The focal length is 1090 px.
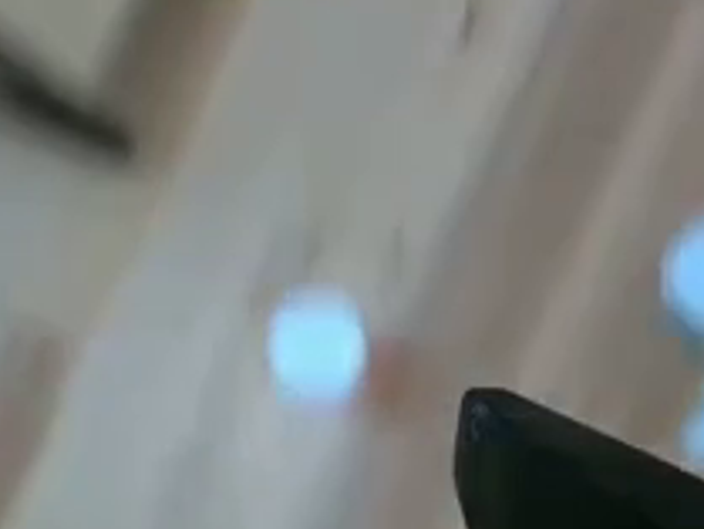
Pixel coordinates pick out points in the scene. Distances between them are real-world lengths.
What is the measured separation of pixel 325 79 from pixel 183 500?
0.480 ft

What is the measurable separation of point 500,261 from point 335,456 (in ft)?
0.257

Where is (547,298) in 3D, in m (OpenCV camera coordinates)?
(0.055, 0.010, 0.347)

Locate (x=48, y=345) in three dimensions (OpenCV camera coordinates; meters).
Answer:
(-0.105, 0.028, 0.369)

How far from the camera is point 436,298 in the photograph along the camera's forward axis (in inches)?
13.84

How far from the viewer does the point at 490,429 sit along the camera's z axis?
104mm

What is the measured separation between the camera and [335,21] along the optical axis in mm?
372

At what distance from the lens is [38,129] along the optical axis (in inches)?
14.91

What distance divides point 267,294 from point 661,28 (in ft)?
0.470

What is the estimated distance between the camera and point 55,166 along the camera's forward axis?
0.379 meters

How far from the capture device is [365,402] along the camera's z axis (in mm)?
349

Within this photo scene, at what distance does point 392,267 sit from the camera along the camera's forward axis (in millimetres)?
355

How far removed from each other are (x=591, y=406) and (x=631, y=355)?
0.061 feet

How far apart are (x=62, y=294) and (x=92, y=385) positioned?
3.4cm

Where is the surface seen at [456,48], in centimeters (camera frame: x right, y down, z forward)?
(3.1, -6.9, 36.4)

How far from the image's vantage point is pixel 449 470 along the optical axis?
34.3 cm

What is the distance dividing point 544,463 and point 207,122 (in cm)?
29.3

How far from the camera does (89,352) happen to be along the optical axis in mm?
366
